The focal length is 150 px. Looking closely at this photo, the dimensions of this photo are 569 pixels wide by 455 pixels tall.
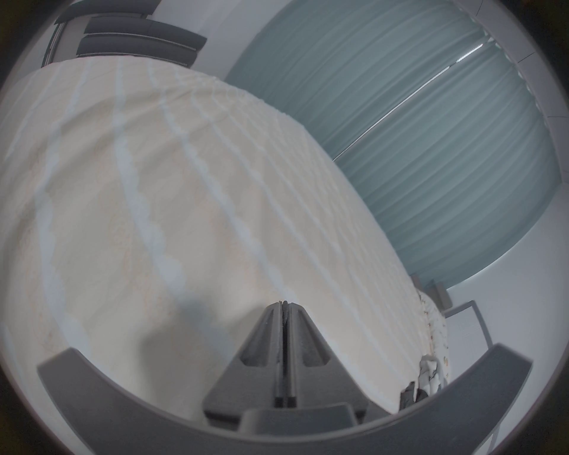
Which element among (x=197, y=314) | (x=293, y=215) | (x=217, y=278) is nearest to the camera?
(x=197, y=314)

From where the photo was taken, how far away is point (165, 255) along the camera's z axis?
0.091m

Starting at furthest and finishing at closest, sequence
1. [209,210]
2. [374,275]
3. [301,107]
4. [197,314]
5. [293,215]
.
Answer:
[301,107] → [374,275] → [293,215] → [209,210] → [197,314]

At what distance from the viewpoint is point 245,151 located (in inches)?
9.23

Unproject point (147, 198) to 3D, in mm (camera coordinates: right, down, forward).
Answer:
(-109, -23, 97)

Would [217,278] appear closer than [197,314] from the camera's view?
No

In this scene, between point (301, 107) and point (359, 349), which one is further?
point (301, 107)

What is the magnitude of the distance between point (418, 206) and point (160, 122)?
60.93 inches

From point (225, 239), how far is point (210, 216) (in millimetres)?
26

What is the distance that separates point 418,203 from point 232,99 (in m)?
1.435

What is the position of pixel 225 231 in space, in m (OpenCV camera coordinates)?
(-0.054, 0.004, 0.137)

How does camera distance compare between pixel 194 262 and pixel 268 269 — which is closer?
pixel 194 262

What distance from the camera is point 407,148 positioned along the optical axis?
0.912 m

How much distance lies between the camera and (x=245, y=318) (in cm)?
10.7

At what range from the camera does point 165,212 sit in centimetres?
10.4

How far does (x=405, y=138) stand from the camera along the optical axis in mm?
884

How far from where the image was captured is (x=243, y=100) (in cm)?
41.6

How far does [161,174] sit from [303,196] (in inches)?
9.26

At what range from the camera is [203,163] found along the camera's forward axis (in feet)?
0.518

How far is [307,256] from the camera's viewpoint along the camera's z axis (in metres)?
0.203

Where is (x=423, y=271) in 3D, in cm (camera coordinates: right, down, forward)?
(138.3, 44.1, 116.5)

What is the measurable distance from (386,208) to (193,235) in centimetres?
142.2

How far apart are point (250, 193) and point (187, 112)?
18.2 cm
